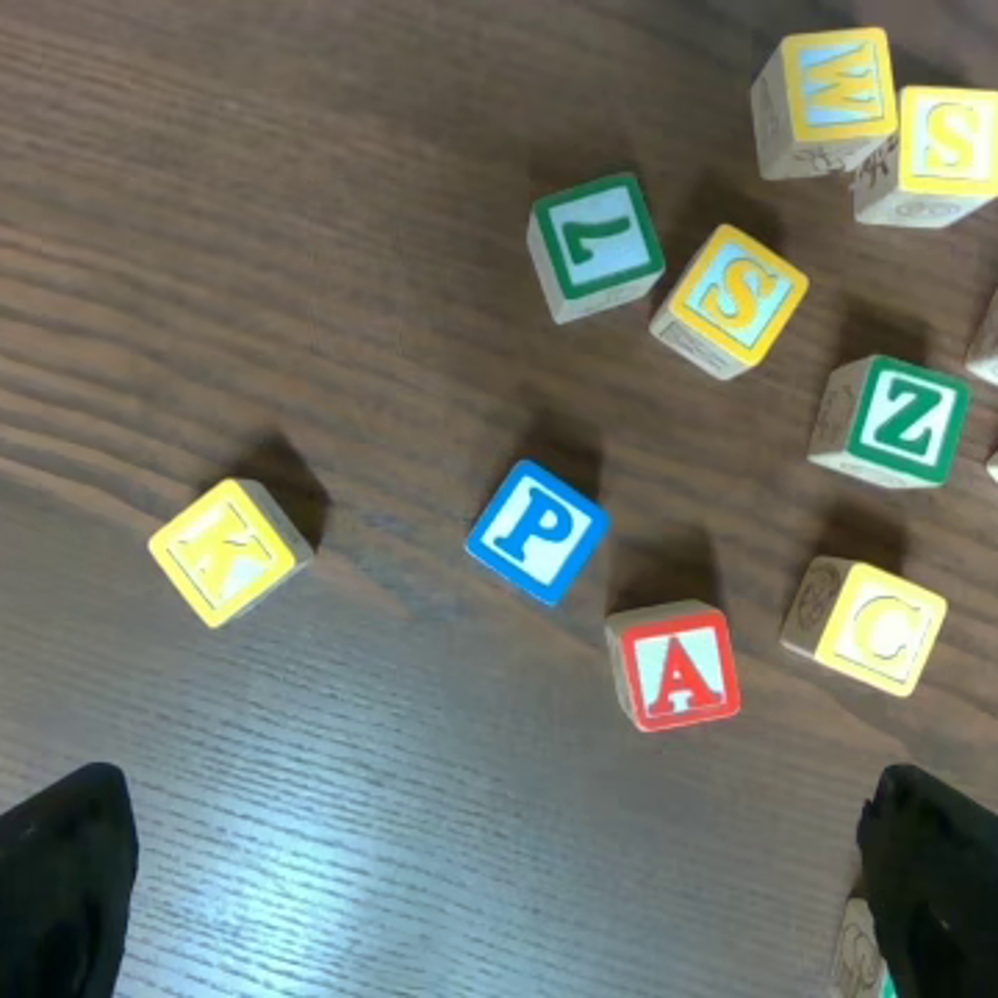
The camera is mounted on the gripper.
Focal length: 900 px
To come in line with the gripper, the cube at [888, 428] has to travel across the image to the left.
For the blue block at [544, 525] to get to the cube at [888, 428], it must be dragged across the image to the right.
